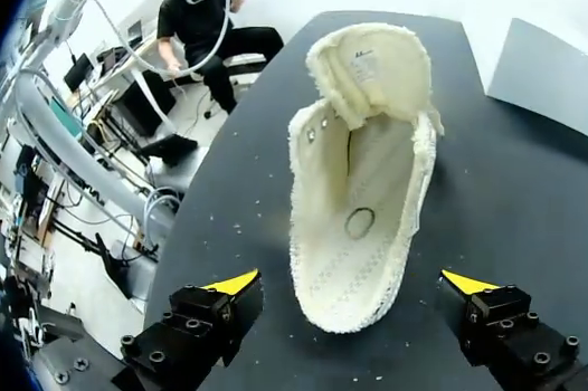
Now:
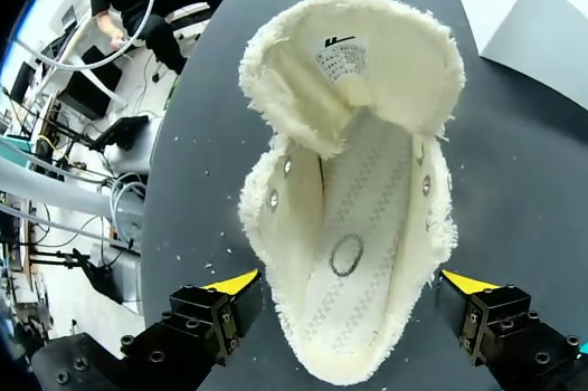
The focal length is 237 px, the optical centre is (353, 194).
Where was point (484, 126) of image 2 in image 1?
[488, 144]
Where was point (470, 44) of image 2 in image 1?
[477, 86]
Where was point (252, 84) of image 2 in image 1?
[313, 61]
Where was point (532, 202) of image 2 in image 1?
[537, 208]
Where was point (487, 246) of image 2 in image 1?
[493, 239]
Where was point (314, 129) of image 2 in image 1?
[346, 97]
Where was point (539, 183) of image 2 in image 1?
[543, 193]
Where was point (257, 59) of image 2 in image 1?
[317, 51]
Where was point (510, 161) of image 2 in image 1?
[512, 172]
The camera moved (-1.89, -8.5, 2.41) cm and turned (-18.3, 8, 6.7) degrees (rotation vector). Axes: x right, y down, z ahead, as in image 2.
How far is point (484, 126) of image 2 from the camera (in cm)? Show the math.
In image 1: (488, 144)
Lens distortion: too large to triangulate
Depth ≈ 21.0 cm
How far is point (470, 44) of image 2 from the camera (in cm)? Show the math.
In image 1: (477, 86)
Lens distortion: too large to triangulate
Depth ≈ 23.2 cm
